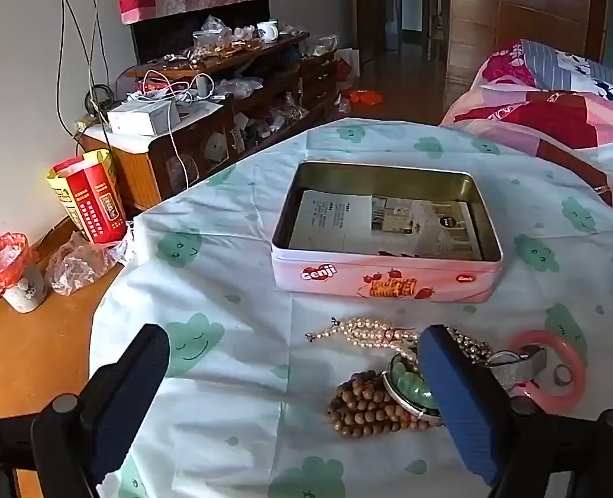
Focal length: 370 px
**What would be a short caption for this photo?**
Robot gripper over a bedroom tabletop

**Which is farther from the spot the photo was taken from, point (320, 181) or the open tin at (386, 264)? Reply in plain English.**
It would be point (320, 181).

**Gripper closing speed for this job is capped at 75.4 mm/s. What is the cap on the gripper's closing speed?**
The gripper's closing speed is capped at 75.4 mm/s.

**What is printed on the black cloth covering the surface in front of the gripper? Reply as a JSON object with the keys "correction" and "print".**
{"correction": "the cloth is pale, not black", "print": "green smiling clouds"}

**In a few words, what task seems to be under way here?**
Putting jewelry into a tin

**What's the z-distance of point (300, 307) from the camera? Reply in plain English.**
Estimated at 0.303 m.

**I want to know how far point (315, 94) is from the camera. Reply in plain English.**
The camera is 1.914 m from point (315, 94).

